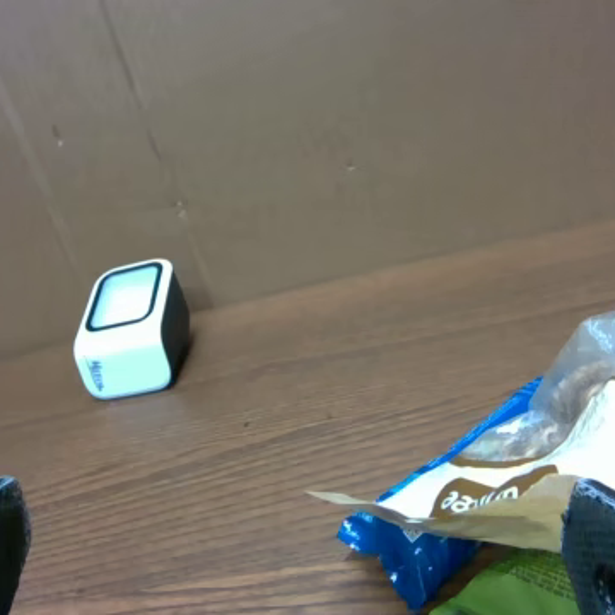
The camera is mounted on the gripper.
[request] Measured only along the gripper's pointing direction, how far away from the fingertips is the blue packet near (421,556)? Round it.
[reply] 0.11 metres
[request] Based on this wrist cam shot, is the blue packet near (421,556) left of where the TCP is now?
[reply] no
